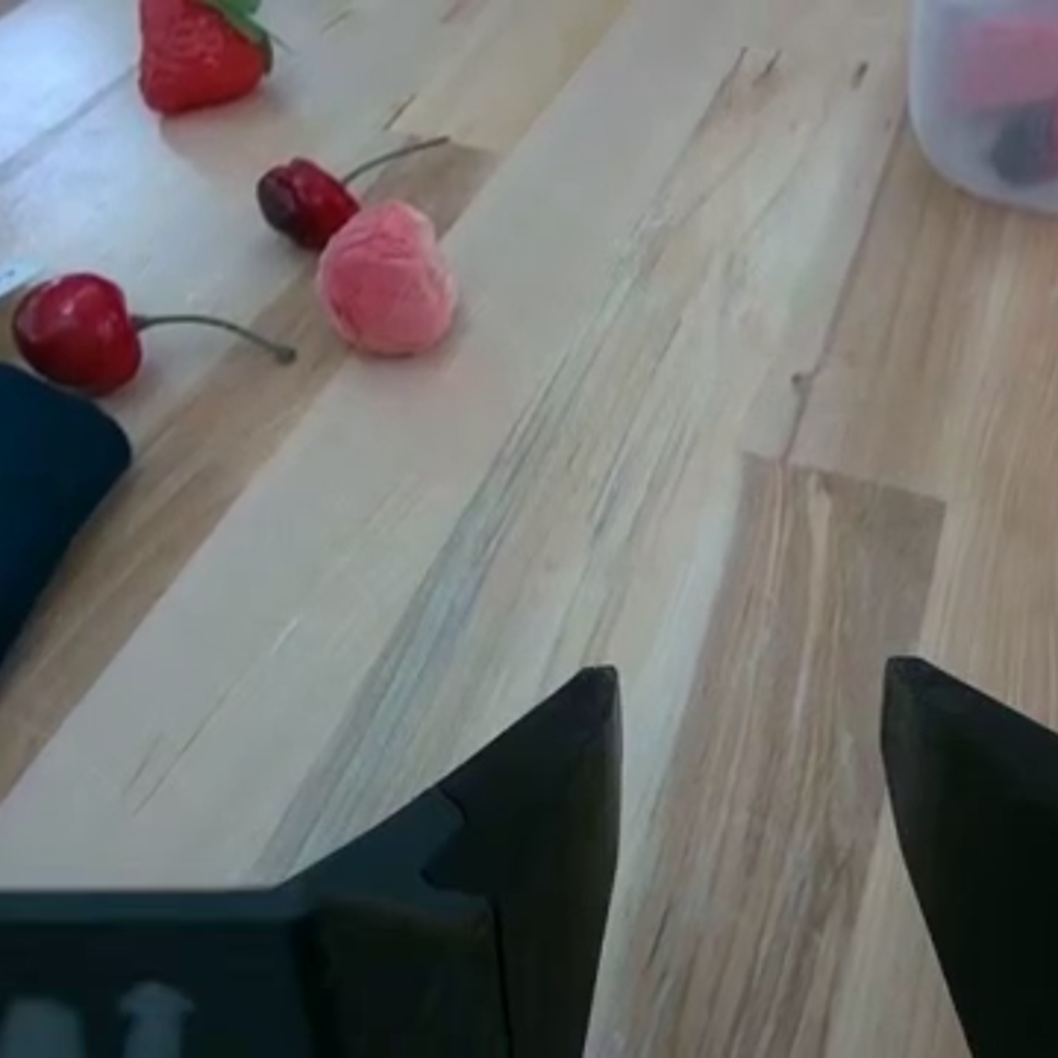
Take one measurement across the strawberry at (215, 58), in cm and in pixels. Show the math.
Real size ≈ 3.5 cm
Endpoints: (139, 58), (271, 58)
Apparent size = 271 − 139 = 132 px
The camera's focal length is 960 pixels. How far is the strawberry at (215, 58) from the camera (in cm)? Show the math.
Distance = focal length × real size / apparent size = 960 × 3.5 / 132 = 25.5 cm
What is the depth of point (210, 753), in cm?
15.3
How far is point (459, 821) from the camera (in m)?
0.068
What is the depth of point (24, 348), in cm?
19.2
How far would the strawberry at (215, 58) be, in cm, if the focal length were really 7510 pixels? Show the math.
Distance = focal length × real size / apparent size = 7510 × 3.5 / 132 = 199.1 cm
